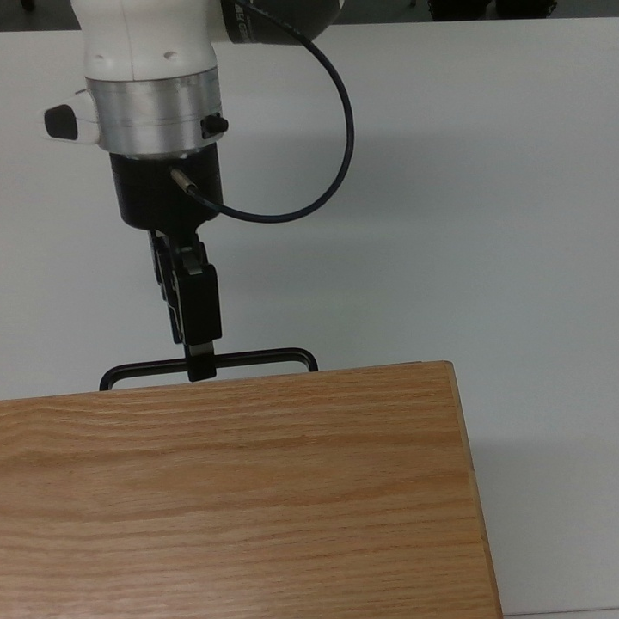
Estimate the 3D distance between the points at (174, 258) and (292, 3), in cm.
19.5
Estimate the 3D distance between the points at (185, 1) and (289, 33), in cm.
11.0
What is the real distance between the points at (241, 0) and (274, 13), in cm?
2.5
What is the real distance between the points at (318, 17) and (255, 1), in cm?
4.7
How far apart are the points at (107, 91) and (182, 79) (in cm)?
4.9
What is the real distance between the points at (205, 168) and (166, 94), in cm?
6.0
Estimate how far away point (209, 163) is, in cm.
53.0
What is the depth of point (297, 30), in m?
0.554
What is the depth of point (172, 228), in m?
0.530
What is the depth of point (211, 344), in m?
0.574
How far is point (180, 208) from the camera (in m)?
0.525
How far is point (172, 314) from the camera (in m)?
0.633
